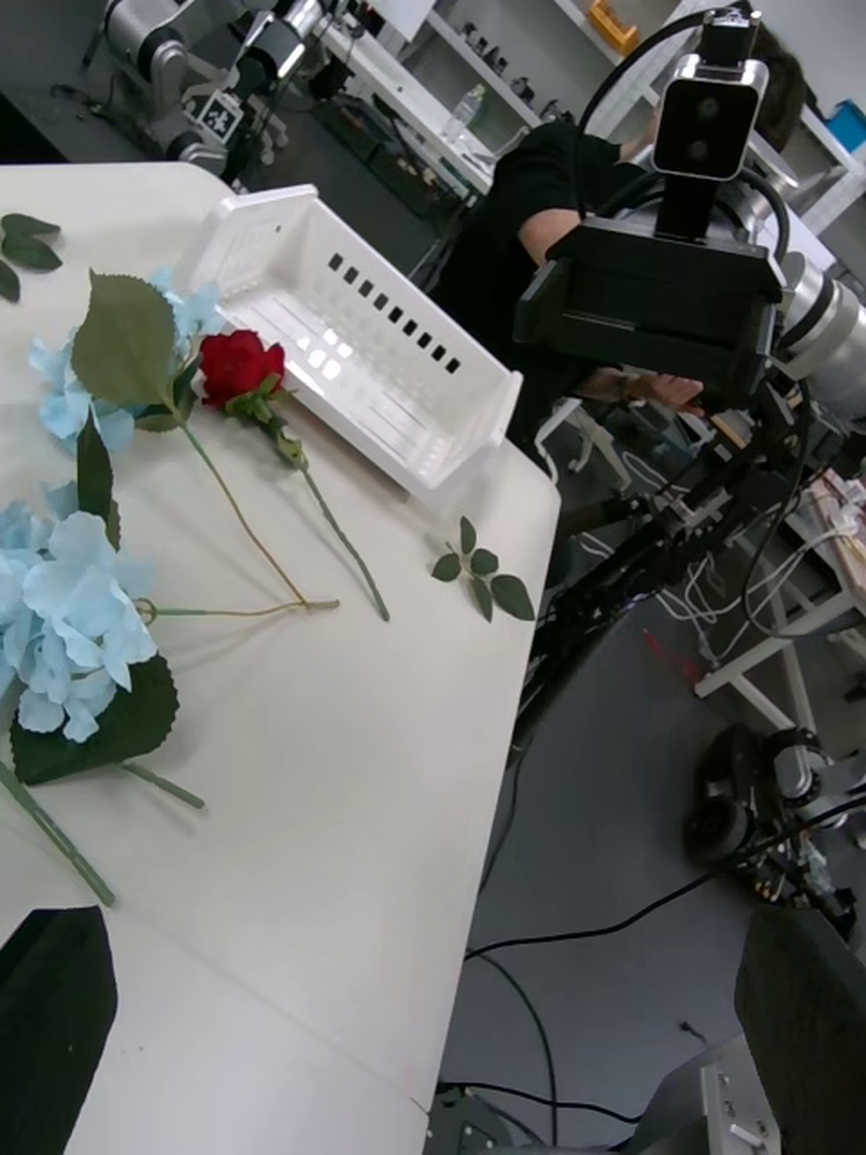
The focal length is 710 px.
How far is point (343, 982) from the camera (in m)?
0.41
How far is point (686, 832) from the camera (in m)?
2.19
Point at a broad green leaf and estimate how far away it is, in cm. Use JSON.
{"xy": [118, 363], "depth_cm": 47.8}
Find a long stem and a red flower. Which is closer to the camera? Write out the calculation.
Long stem: at (26, 800), depth ~ 36.3 cm
Red flower: at (226, 367), depth ~ 64.3 cm
Depths: 36.3 < 64.3
Closer to the camera: long stem
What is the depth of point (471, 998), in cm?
137.4
